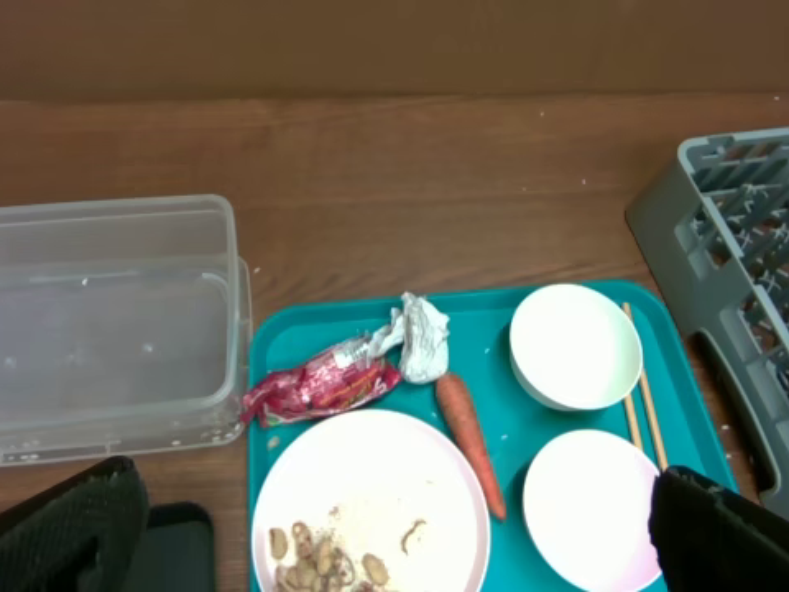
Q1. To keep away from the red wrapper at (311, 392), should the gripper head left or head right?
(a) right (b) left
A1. a

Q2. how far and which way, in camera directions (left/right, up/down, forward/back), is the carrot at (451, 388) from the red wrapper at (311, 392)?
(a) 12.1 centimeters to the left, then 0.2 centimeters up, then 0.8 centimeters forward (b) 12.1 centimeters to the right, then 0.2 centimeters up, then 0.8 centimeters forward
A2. b

